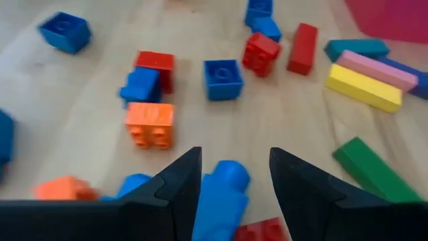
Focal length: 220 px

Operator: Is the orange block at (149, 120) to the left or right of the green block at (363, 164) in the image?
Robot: Left.
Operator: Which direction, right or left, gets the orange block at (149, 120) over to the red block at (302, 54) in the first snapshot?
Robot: Right.
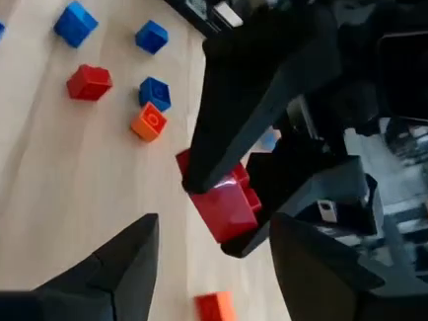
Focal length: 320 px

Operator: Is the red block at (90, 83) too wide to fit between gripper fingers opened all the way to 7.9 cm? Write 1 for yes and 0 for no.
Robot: 0
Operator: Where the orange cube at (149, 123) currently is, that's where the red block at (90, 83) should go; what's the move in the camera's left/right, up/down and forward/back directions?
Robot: Right: 5.0 cm / down: 3.0 cm / forward: 5.4 cm.
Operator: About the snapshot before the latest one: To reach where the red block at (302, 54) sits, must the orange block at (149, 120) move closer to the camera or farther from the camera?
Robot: Farther.
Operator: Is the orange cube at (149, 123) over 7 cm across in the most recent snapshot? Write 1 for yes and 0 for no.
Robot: 0
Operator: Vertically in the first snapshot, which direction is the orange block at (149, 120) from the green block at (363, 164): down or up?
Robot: Up.
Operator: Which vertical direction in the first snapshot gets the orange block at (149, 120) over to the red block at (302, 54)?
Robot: Up.
